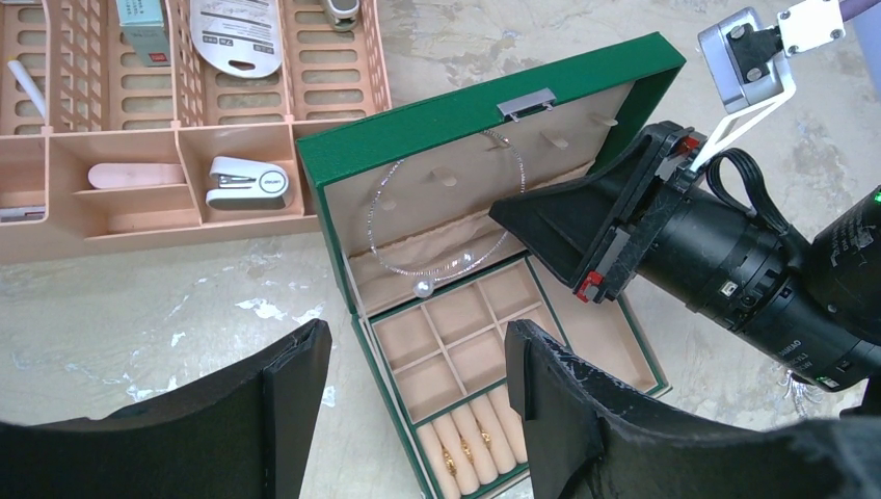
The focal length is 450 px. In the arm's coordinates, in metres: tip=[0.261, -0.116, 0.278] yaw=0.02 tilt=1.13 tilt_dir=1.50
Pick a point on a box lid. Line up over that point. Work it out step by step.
Box lid: pixel (607, 83)
Spot straight below the gripper: (382, 361)
Offset right in the picture ≈ 0.106 m
Offset up in the picture ≈ 0.143 m
Picture right, in the arm's axes = (cos(yaw), sin(yaw)) = (cos(0.02), sin(0.02)) = (1.000, 0.020)
Picture up, in the arm's axes = (-sin(yaw), cos(yaw)) = (-0.020, 1.000)
Move = offset right × picture right + offset up × picture up = 0.106 × (1.000, 0.020) + 0.143 × (-0.020, 1.000) = (0.103, 0.145) m
New position = tip + move = (0.261, -0.116) + (0.103, 0.145) = (0.364, 0.029) m
Length of the move = √(0.103² + 0.145²) = 0.178 m
Lined up before moving (within 0.02 m)? 0.178 ≥ 0.02, so no
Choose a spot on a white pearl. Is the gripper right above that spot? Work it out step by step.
White pearl: pixel (423, 288)
Spot straight below the gripper: (382, 361)
Offset right in the picture ≈ 0.029 m
Offset up in the picture ≈ 0.057 m
Picture right, in the arm's axes = (cos(yaw), sin(yaw)) = (cos(0.02), sin(0.02)) = (1.000, 0.020)
Picture up, in the arm's axes = (-sin(yaw), cos(yaw)) = (-0.020, 1.000)
Move = offset right × picture right + offset up × picture up = 0.029 × (1.000, 0.020) + 0.057 × (-0.020, 1.000) = (0.028, 0.058) m
New position = tip + move = (0.261, -0.116) + (0.028, 0.058) = (0.289, -0.058) m
Length of the move = √(0.028² + 0.058²) = 0.064 m
Lined up (within 0.02 m)? 0.064 ≥ 0.02, so no
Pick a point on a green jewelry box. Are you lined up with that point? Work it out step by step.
Green jewelry box: pixel (429, 233)
Spot straight below the gripper: (382, 361)
Offset right in the picture ≈ 0.027 m
Offset up in the picture ≈ 0.089 m
Picture right, in the arm's axes = (cos(yaw), sin(yaw)) = (cos(0.02), sin(0.02)) = (1.000, 0.020)
Picture up, in the arm's axes = (-sin(yaw), cos(yaw)) = (-0.020, 1.000)
Move = offset right × picture right + offset up × picture up = 0.027 × (1.000, 0.020) + 0.089 × (-0.020, 1.000) = (0.025, 0.090) m
New position = tip + move = (0.261, -0.116) + (0.025, 0.090) = (0.286, -0.026) m
Length of the move = √(0.025² + 0.090²) = 0.093 m
Lined up (within 0.02 m)? 0.093 ≥ 0.02, so no
